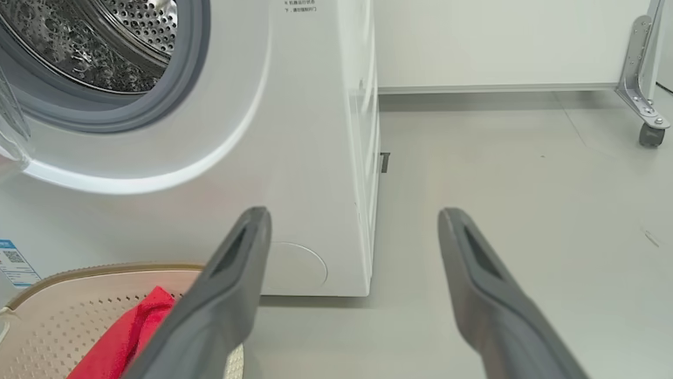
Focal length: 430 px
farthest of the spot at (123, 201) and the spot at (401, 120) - the spot at (401, 120)
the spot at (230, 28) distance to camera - 15.5 inches
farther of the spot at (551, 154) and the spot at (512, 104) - the spot at (512, 104)
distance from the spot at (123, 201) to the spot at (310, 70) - 11.5 inches
